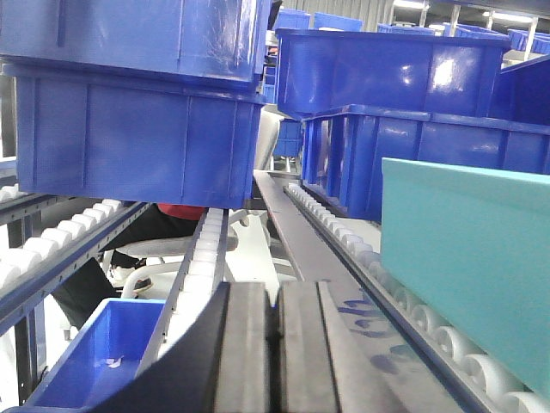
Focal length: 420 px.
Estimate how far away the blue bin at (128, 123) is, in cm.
58.7
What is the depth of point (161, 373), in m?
0.072
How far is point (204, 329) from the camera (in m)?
0.087
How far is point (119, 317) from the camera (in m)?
1.178
